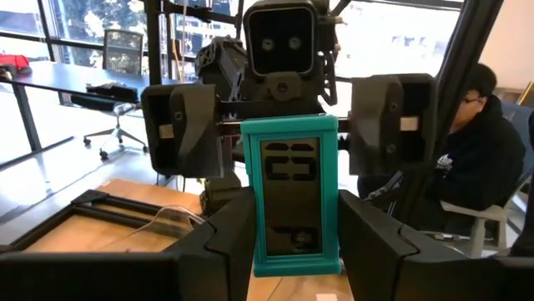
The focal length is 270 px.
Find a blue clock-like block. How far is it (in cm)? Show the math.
Pixel: (306, 126)
Endpoints: (289, 117), (296, 275)
Size in the image = √((296 - 289)² + (275 - 117)²) = 158 px
True size ≈ 6.1 cm
Distance = focal length · true size / size in the image = 270 · 6.1 / 158 = 10.4 cm
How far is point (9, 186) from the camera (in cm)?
206.3
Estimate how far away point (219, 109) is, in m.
0.174
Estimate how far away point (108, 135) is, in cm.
283.1
